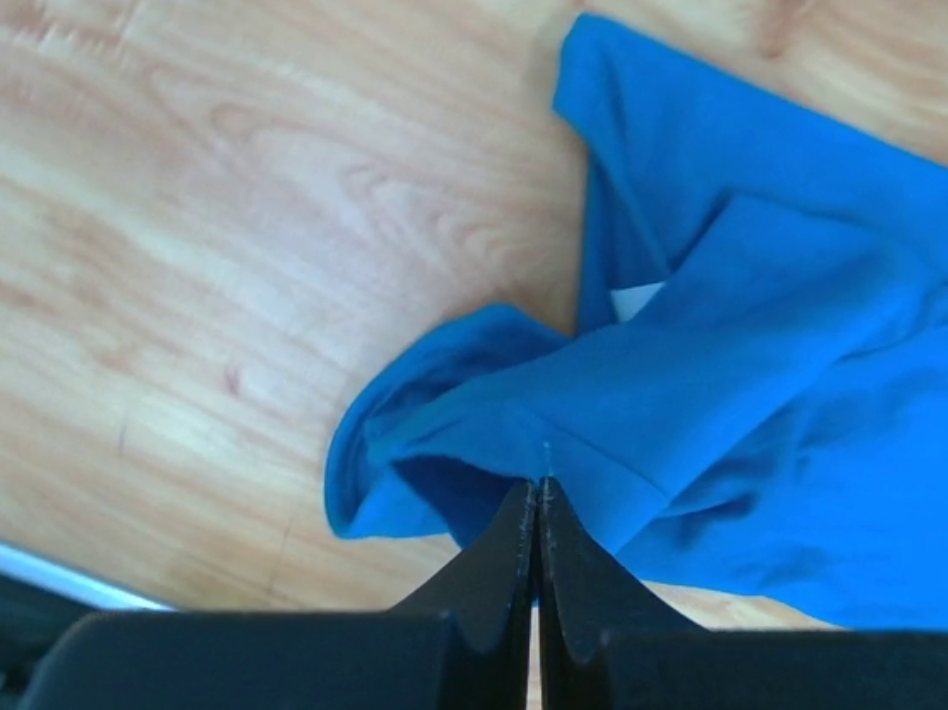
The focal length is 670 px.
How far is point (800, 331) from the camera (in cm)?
21.9
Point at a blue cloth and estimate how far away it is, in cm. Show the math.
Position in the image: (827, 427)
Endpoints: (699, 583), (798, 107)
Span in pixels = √((798 - 699)² + (583 - 107)²) = 486 px
Real span ≈ 17.3 cm
Distance from the camera = focal length · real span / span in pixels = 670 · 17.3 / 486 = 23.8 cm
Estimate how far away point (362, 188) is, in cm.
21.5
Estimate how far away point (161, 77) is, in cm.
20.0
